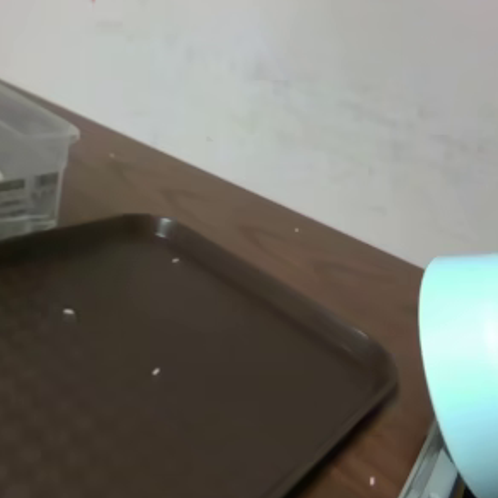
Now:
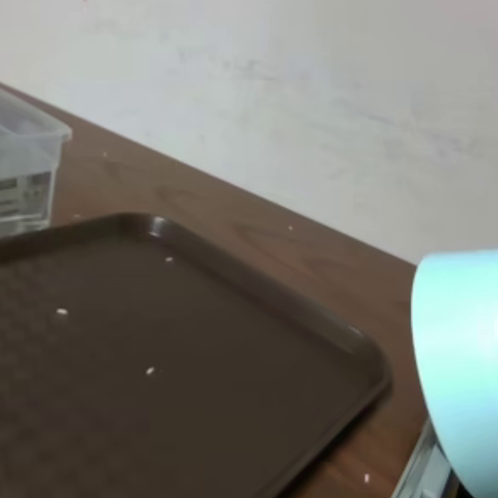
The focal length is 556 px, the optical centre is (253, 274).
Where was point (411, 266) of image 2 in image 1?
[419, 270]
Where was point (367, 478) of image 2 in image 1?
[372, 481]
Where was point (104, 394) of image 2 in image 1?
[110, 395]
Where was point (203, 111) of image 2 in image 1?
[210, 113]
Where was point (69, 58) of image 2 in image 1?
[76, 60]
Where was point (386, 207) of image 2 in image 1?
[392, 209]
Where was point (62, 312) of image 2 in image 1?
[69, 313]
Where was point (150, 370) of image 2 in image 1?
[156, 371]
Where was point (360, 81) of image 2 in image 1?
[367, 83]
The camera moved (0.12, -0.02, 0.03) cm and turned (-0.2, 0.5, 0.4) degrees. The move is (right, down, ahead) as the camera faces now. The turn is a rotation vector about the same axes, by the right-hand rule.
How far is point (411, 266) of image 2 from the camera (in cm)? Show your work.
Match in image 1: (419, 270)
Lens distortion: small
Without the rotation = (419, 270) rotated by (0.2, -0.5, -0.4) degrees = (414, 267)
Disparity in x = 414 - 411 = 3 px, too small to triangulate
Estimated depth: about 62.1 cm
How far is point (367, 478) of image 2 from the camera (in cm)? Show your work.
Match in image 1: (372, 481)
Lens distortion: small
Without the rotation = (372, 481) rotated by (0.2, -0.5, -0.4) degrees = (368, 478)
Disparity in x = 368 - 367 = 1 px, too small to triangulate
Estimated depth: about 33.3 cm
